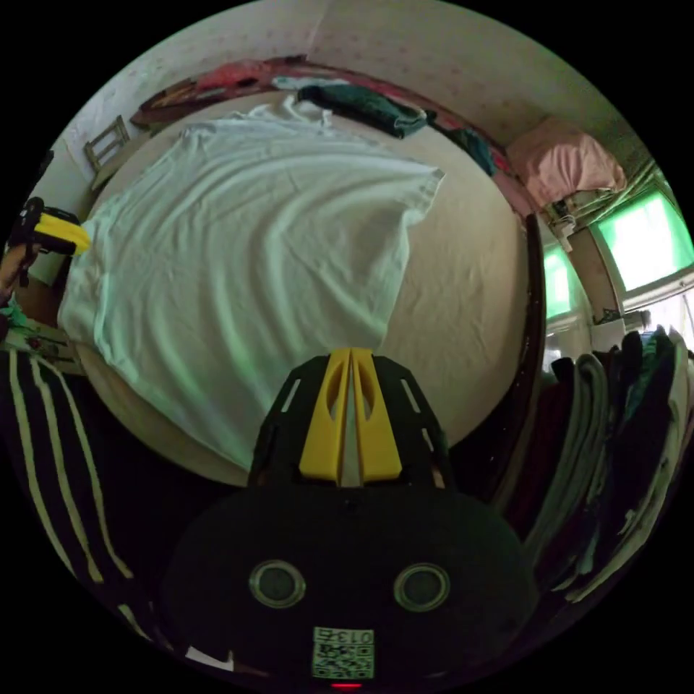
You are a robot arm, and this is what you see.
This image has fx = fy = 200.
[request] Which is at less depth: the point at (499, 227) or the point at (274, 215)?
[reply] the point at (274, 215)
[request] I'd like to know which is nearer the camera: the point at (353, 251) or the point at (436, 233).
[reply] the point at (353, 251)
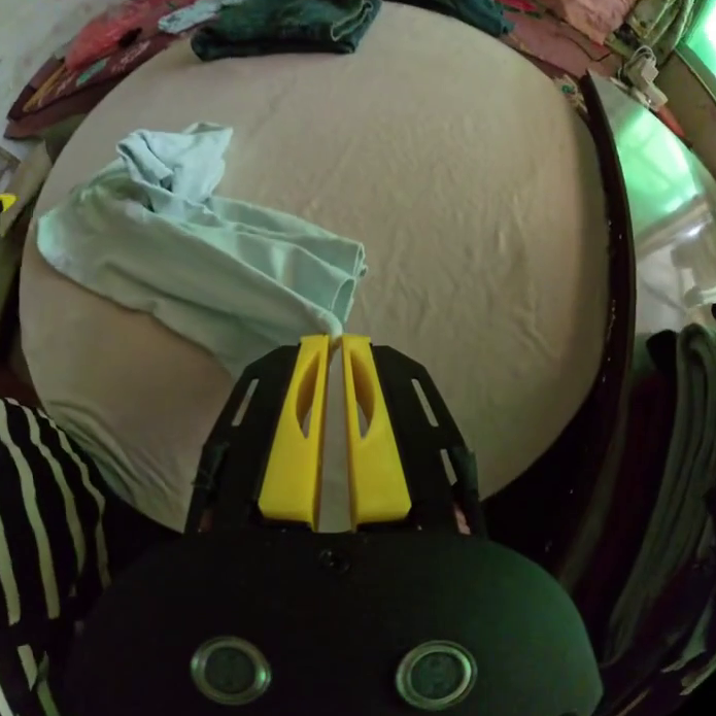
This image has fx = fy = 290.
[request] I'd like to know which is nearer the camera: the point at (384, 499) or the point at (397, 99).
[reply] the point at (384, 499)
